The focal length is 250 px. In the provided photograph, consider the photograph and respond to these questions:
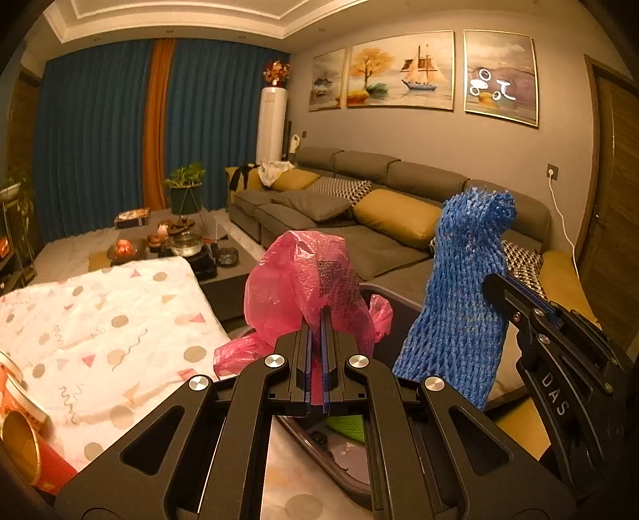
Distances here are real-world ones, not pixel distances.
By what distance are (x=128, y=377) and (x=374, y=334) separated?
27.9 centimetres

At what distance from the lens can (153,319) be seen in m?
0.294

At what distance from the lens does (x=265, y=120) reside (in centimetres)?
272.5

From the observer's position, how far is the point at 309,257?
11.5 centimetres

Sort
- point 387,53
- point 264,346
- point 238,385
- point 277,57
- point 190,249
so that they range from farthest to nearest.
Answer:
point 277,57 → point 387,53 → point 190,249 → point 264,346 → point 238,385

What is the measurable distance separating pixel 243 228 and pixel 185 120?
63.92 inches

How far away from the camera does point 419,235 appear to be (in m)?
1.314

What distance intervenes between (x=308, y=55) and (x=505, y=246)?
3.122 meters

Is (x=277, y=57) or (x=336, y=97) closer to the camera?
(x=336, y=97)

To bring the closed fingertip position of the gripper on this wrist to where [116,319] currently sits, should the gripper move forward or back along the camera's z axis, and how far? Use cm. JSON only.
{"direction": "forward", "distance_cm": 14.1}

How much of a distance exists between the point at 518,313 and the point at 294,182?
89.18 inches

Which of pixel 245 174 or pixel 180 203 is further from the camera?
pixel 245 174

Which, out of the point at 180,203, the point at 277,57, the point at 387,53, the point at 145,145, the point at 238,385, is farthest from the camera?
the point at 277,57

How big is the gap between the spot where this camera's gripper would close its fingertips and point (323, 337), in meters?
0.036

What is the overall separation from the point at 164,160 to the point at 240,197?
125.9 cm

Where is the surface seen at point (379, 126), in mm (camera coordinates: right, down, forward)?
(568, -1164, 1941)

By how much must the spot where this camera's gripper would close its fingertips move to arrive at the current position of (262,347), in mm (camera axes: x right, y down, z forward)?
(-33, 22, 10)

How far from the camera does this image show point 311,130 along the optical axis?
105.51 inches

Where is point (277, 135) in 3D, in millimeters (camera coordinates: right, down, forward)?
(-503, -1515, 2823)

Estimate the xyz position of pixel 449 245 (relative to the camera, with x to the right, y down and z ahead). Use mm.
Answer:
(100, -7, 164)

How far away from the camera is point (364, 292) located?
34.9 centimetres

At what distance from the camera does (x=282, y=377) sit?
0.252ft

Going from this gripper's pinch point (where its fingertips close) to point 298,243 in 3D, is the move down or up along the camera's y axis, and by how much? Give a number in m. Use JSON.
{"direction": "up", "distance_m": 0.041}

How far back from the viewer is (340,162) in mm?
2155

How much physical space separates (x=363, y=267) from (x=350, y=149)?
1.595m

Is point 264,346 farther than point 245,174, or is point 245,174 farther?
point 245,174

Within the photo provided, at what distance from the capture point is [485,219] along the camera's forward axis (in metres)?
0.138
